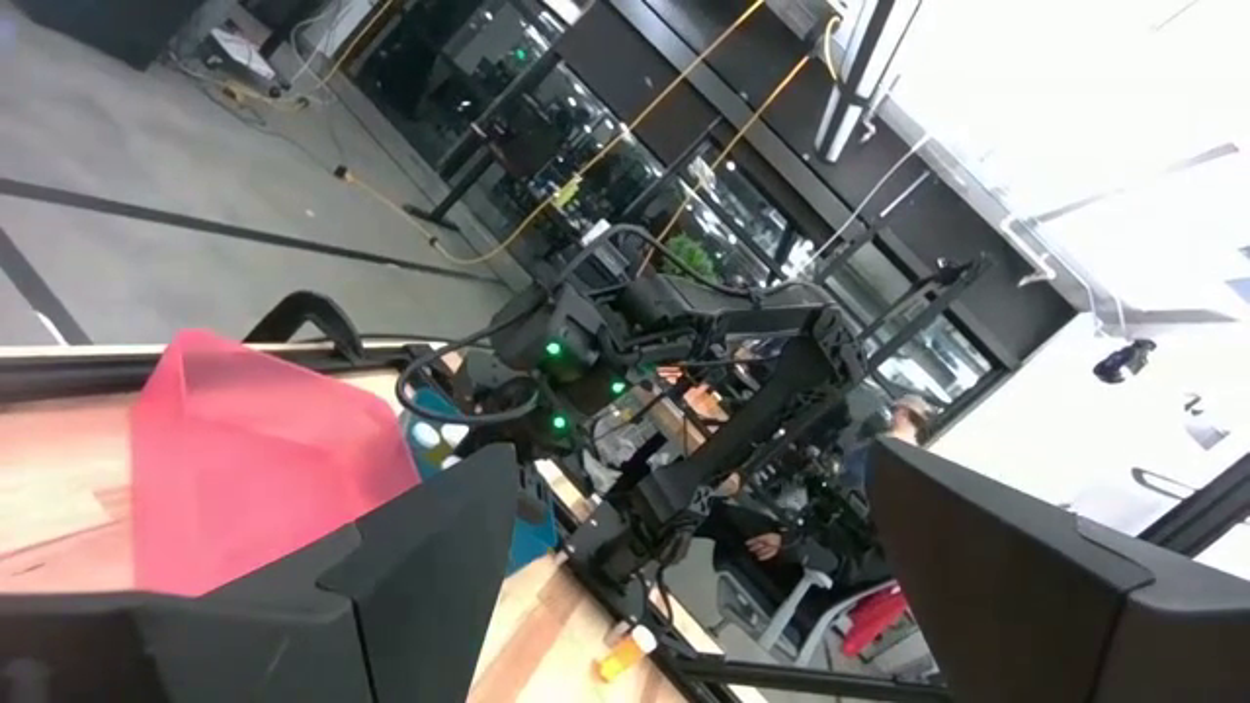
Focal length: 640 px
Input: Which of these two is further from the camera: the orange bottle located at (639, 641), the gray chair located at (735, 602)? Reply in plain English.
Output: It would be the gray chair.
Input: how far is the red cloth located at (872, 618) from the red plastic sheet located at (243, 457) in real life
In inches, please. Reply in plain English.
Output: I get 92.0 inches.
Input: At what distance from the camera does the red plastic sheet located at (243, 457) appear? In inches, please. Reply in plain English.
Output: Approximately 19.2 inches.
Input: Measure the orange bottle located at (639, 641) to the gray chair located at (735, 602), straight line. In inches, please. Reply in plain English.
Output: I get 66.7 inches.
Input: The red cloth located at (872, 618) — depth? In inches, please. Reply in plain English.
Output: Estimated at 90.7 inches.
